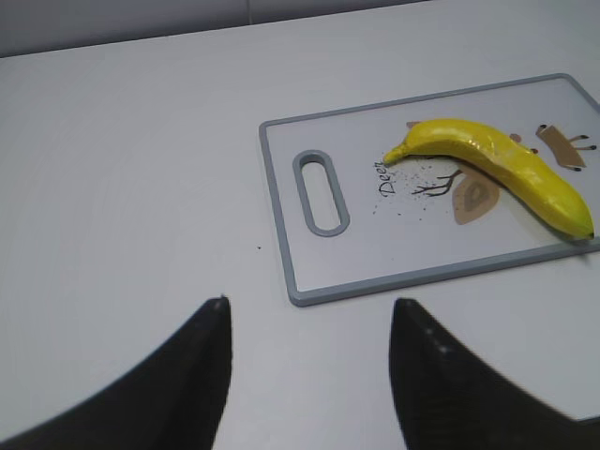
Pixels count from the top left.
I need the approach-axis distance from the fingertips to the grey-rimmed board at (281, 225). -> approx. 0.290m
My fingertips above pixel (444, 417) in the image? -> yes
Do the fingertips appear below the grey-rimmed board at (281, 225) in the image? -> yes
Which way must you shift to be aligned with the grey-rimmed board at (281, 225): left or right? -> left
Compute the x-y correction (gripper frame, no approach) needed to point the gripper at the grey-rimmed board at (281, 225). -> left by 0.023m and down by 0.088m
